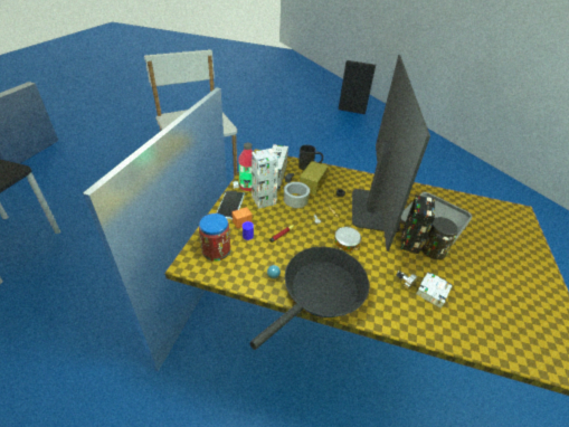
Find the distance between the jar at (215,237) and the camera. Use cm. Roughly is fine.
98 centimeters
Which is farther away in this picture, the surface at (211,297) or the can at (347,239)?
the surface at (211,297)
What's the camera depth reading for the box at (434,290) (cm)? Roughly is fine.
98 centimeters
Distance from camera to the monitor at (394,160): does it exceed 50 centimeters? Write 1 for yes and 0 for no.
1
